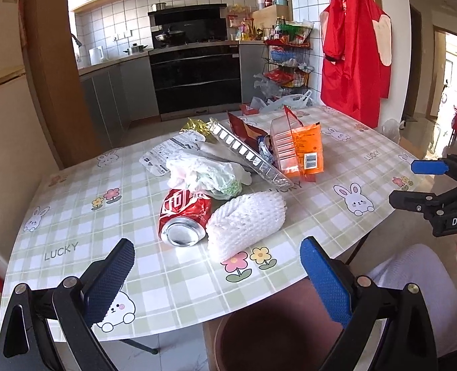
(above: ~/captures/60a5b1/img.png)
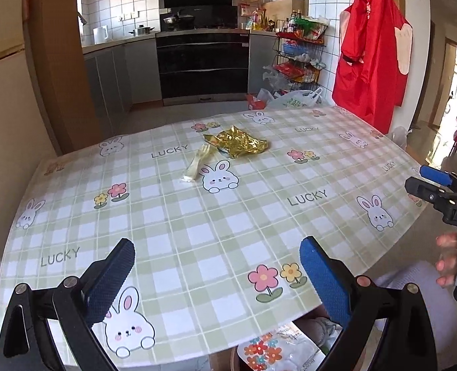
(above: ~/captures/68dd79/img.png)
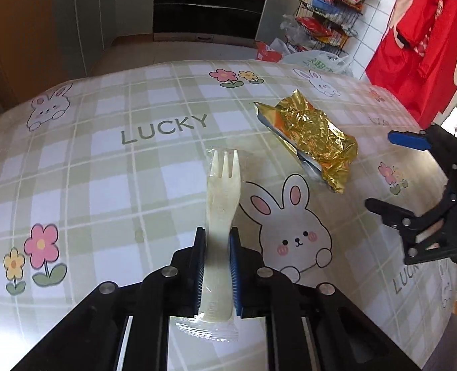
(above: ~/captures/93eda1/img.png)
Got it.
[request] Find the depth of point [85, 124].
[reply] Approximately 6.9 inches
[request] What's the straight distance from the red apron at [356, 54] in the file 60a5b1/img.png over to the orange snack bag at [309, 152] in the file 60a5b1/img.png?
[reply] Approximately 29.3 inches
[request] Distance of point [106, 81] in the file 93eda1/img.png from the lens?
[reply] Approximately 8.7 inches
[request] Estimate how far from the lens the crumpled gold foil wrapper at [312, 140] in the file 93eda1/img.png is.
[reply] Approximately 7.4 inches
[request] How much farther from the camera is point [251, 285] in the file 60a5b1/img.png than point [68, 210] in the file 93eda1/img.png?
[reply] 5.0 inches
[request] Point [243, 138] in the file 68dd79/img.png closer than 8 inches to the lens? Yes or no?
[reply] No
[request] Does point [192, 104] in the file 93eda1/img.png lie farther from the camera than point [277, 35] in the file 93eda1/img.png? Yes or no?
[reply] No
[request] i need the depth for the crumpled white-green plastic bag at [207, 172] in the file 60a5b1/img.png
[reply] Approximately 10.5 inches
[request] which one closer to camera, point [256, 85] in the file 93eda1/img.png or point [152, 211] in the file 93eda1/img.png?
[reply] Point [152, 211] in the file 93eda1/img.png
